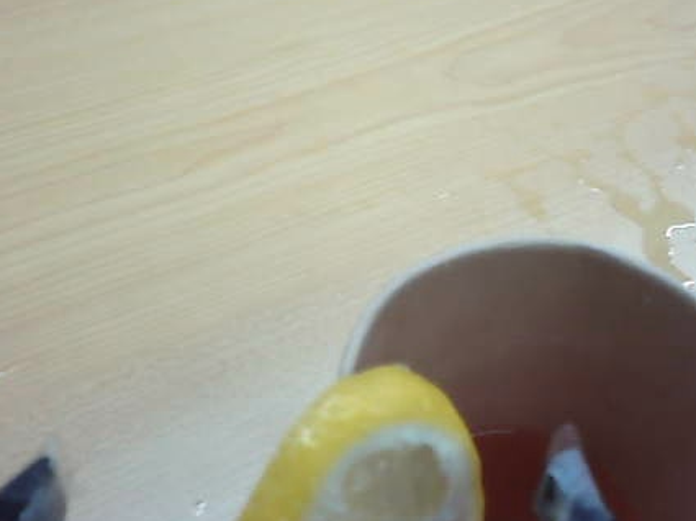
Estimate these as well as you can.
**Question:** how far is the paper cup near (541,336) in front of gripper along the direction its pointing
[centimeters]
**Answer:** About 5.5 centimeters

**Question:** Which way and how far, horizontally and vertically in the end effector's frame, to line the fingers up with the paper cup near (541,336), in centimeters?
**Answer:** Right: 4.4 centimeters, then down: 2.1 centimeters

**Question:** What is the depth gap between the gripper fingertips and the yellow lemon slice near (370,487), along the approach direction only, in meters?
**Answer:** About 0.005 meters

